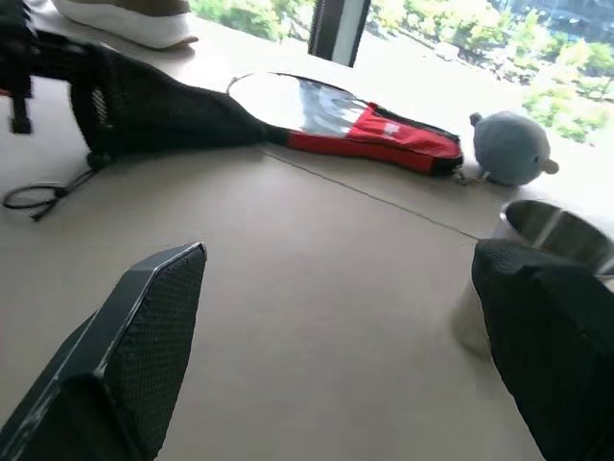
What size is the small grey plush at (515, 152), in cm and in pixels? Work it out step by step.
Physical span ~ 7.7 cm
Endpoints: (510, 110), (519, 185)
Span in the image = sqrt((519 - 510)**2 + (185 - 110)**2) = 76 px
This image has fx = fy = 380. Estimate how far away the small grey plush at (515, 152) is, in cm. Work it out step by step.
Depth = focal length * physical span / span in the image = 380 * 7.7 / 76 = 38.5 cm
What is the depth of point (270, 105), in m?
0.450
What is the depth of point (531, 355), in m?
0.072
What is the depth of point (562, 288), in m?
0.066
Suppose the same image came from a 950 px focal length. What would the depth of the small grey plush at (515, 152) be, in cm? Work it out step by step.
Depth = focal length * physical span / span in the image = 950 * 7.7 / 76 = 96.2 cm
